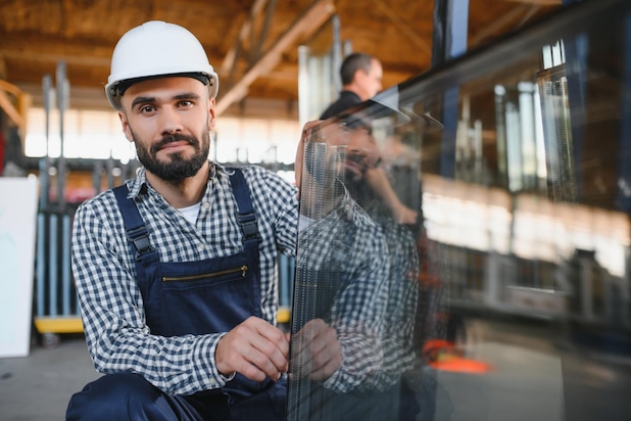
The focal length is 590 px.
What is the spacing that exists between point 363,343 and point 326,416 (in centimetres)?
15

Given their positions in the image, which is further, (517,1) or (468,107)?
(517,1)

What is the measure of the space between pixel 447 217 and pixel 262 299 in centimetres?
71

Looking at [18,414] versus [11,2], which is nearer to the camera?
[18,414]

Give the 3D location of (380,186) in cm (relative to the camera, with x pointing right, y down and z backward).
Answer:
(11, -4, -105)

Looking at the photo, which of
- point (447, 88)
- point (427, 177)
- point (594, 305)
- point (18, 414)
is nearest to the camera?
point (594, 305)

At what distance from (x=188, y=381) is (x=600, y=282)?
0.77 metres

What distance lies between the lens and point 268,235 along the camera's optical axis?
4.75ft

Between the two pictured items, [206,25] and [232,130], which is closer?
[206,25]

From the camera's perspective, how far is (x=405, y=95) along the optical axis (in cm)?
82

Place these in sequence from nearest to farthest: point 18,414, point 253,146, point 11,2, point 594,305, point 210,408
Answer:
point 594,305 → point 210,408 → point 18,414 → point 11,2 → point 253,146

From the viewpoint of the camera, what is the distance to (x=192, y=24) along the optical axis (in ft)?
27.6

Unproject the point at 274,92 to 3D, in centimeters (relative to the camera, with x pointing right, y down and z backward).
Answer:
(-88, -251, -1264)

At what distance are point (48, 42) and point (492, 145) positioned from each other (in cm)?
929

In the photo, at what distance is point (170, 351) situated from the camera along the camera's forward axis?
111cm

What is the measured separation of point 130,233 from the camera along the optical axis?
1262 millimetres

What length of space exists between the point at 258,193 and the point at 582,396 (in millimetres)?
951

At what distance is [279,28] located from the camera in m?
8.40

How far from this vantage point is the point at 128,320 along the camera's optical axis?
1202mm

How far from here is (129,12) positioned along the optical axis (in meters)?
7.96

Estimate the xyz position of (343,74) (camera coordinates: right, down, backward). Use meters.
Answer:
(0.16, -0.77, -3.37)

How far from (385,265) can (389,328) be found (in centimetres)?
12

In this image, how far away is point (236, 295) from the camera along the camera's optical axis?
135 cm
